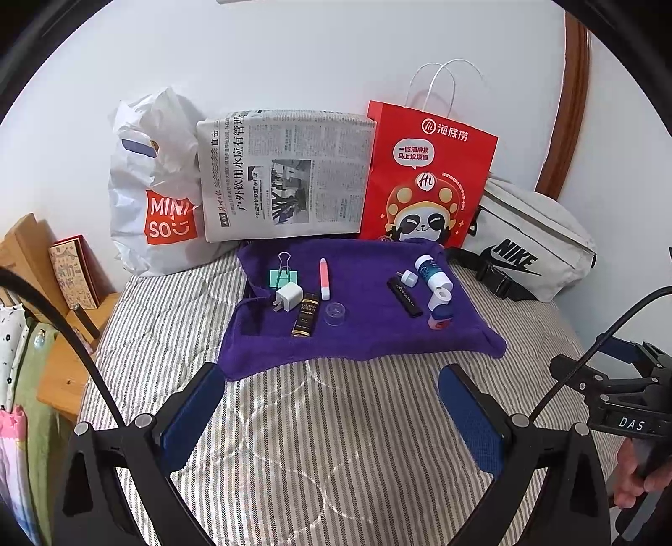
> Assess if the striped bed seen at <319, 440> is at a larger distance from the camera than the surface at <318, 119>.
no
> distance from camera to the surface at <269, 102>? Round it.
0.34 m
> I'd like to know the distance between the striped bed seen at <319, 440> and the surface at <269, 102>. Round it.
0.50 m
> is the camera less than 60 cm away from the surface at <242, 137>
yes
